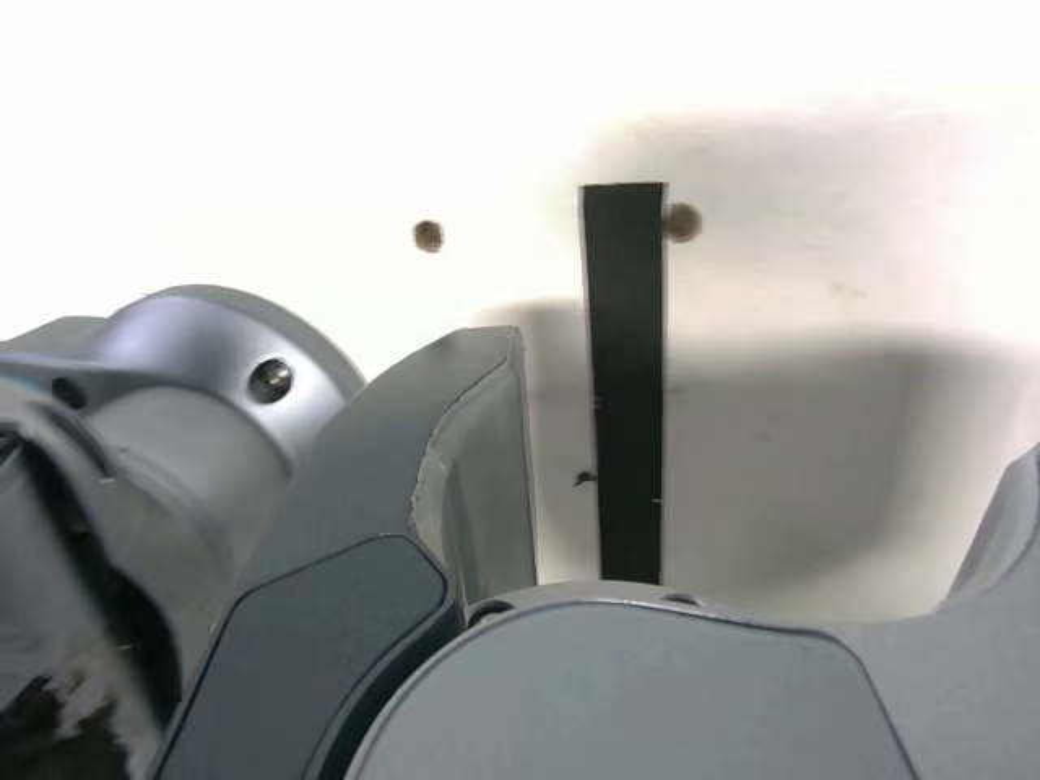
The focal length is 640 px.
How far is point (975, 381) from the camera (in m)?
0.154
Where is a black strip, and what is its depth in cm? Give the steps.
Pixel: (623, 215)
Edge pixels: (593, 383), (662, 383)
Apparent size = 662 - 593 = 69 px
True size: about 1.8 cm
Depth = focal length * true size / apparent size = 640 * 1.8 / 69 = 16.7 cm
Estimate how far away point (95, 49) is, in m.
0.162
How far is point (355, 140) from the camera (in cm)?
15.9
